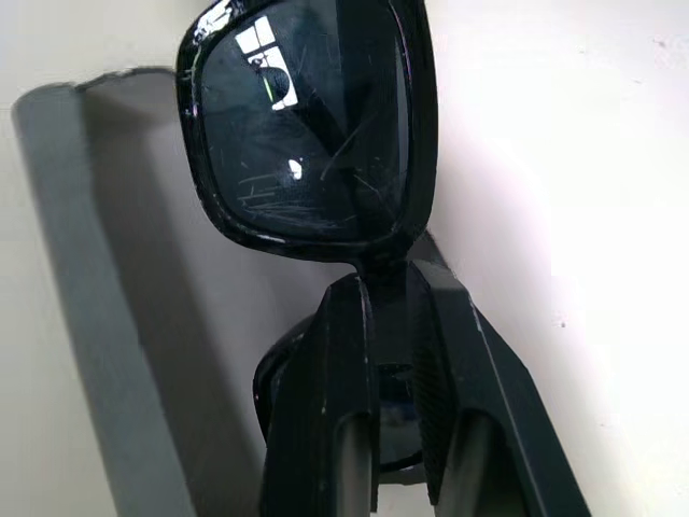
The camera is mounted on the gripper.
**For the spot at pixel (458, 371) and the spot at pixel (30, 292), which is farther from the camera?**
spot at pixel (30, 292)

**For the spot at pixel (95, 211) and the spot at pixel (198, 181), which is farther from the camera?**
spot at pixel (95, 211)

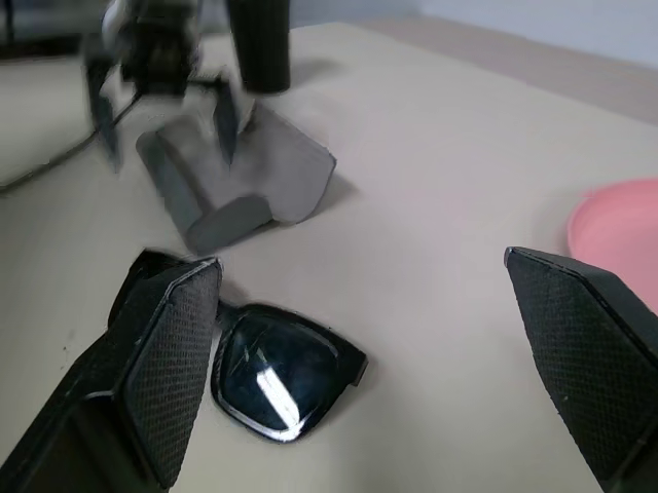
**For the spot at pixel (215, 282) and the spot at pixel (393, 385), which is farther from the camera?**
spot at pixel (393, 385)

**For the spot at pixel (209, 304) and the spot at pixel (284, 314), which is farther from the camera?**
spot at pixel (284, 314)

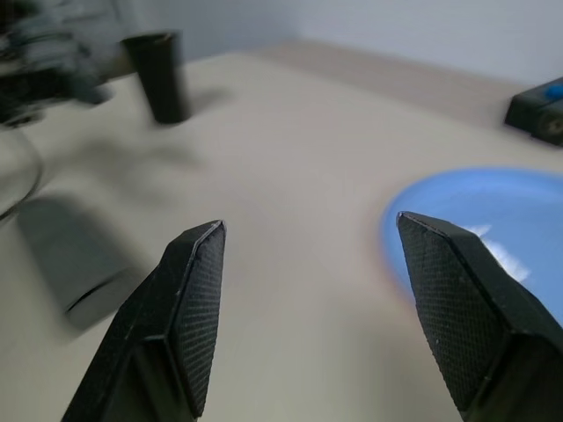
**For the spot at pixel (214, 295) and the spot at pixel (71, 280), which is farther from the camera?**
spot at pixel (71, 280)

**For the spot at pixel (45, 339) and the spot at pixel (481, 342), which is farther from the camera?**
spot at pixel (45, 339)

